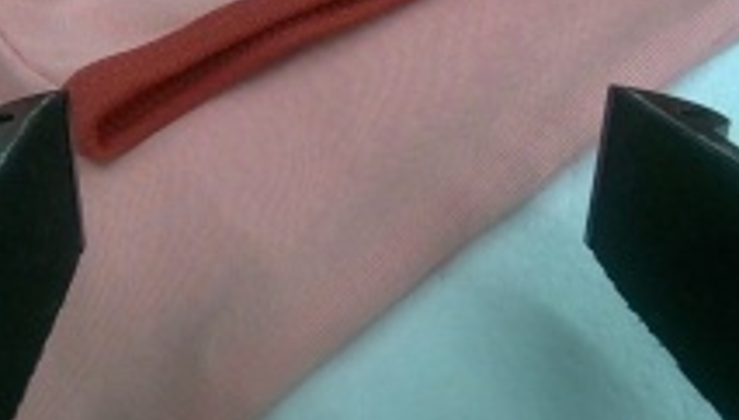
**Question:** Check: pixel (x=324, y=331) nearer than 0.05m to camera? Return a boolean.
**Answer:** false

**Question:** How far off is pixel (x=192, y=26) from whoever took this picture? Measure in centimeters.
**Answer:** 13.5cm

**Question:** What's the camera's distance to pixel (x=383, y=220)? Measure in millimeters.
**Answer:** 122mm

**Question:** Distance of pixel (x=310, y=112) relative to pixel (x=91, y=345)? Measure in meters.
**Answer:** 0.055m

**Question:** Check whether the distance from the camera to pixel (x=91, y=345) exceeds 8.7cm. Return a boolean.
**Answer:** true

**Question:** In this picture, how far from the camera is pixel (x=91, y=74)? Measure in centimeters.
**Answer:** 13.0cm

